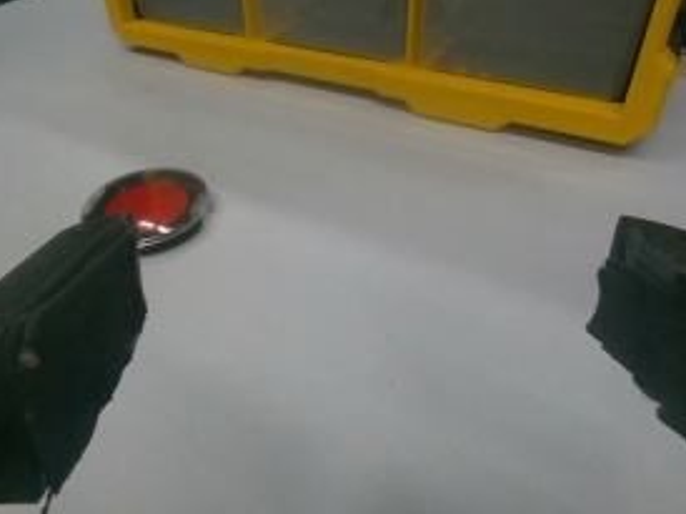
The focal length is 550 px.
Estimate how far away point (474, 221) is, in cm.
25.4
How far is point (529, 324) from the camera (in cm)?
20.4
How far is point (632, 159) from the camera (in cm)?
28.9
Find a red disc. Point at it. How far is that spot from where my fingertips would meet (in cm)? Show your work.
Where the fingertips would meet: pixel (357, 244), depth ≈ 11.2 cm
Red disc: pixel (153, 201), depth ≈ 26.6 cm
Ahead = object depth - fingertip depth = 26.6 - 11.2 = 15.4 cm
Right of the fingertips ≈ -8.7 cm
Down from the fingertips ≈ -1.2 cm
Straight-line distance = sqrt(ahead^2 + right^2 + down^2) = sqrt(15.4^2 + (-8.7)^2 + (-1.2)^2) = 17.7 cm
